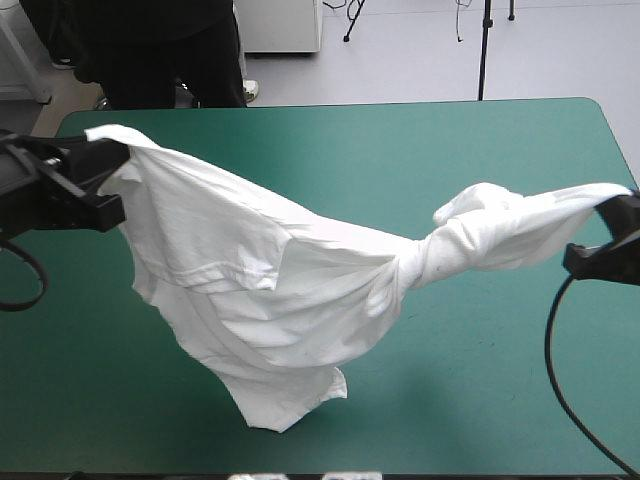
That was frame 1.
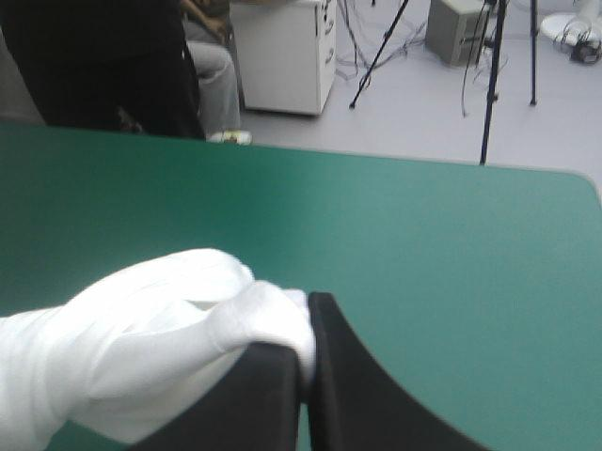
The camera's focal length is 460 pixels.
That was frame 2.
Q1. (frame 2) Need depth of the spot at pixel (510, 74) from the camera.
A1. 246.8cm

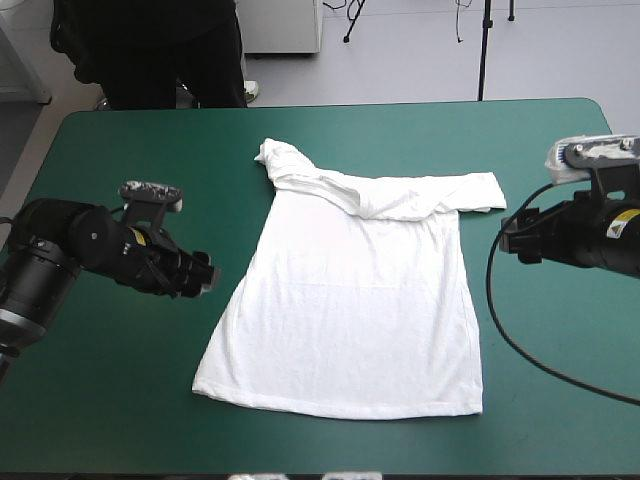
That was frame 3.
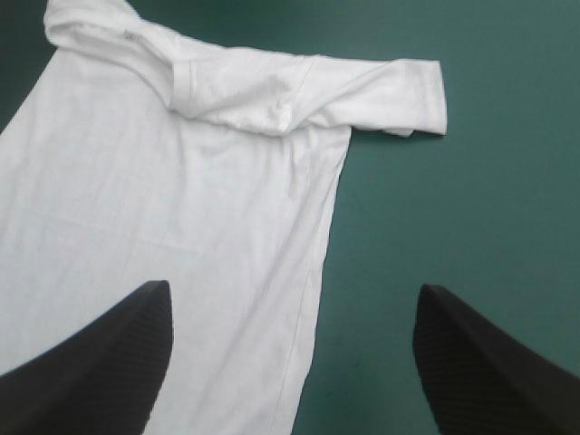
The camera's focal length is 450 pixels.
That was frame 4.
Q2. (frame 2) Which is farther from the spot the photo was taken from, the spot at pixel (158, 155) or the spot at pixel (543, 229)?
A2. The spot at pixel (158, 155)

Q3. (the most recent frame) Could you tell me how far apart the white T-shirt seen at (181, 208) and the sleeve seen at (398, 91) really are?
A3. 25.4cm

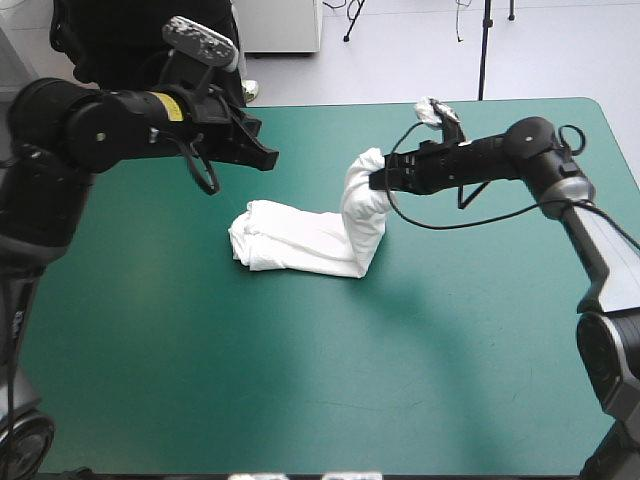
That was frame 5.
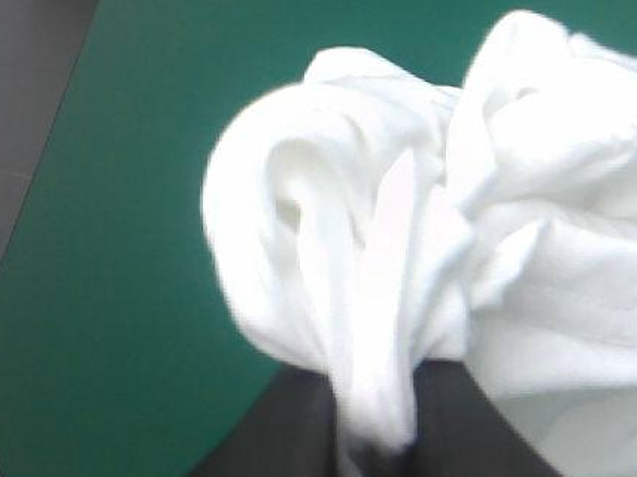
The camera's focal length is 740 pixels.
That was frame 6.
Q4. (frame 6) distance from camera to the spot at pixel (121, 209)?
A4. 58.3cm

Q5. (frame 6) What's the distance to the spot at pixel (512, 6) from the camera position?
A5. 32.9cm

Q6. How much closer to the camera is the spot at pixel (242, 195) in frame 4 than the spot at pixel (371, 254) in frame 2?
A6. 21.0cm

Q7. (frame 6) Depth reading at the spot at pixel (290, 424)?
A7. 8.7cm

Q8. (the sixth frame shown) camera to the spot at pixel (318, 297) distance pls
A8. 9.2cm

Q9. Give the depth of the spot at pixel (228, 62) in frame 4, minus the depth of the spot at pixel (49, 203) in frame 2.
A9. -27.1cm

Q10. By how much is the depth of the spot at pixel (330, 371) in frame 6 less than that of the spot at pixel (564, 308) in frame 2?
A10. 47.1cm

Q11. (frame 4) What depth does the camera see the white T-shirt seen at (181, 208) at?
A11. 44.0cm

